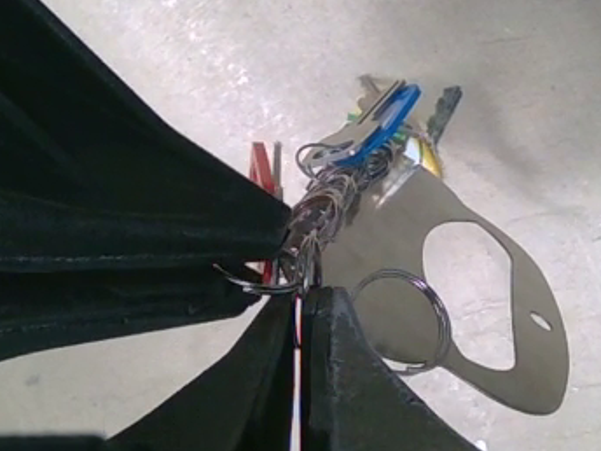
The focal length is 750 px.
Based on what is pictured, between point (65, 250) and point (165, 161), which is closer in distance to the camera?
point (65, 250)

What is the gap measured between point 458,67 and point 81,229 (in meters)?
0.22

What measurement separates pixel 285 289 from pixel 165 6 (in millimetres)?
226

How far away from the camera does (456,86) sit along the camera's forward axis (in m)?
0.30

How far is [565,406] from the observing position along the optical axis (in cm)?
31.8

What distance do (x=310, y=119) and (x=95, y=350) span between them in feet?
0.56

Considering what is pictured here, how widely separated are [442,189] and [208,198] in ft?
0.62

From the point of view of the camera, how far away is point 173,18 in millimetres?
334

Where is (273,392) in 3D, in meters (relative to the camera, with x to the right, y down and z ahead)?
(-0.003, 0.021, 0.097)

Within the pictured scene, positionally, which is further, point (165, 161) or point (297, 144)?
point (297, 144)

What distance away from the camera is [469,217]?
310 millimetres

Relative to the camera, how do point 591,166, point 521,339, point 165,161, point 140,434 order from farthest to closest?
point 521,339 > point 591,166 > point 165,161 > point 140,434

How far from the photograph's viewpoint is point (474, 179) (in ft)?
1.00

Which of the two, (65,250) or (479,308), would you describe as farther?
(479,308)

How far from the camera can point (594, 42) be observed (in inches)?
10.89

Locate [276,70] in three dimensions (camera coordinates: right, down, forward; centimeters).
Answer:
(-1.0, -6.7, 32.4)

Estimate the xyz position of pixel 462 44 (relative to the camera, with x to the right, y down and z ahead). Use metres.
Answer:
(0.065, -0.073, 0.294)

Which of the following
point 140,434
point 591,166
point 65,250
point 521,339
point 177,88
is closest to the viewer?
point 140,434

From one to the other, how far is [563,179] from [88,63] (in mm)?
215

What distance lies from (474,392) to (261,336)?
0.23 meters

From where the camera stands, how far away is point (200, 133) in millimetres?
344

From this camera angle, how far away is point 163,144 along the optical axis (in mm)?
135

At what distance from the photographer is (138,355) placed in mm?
387
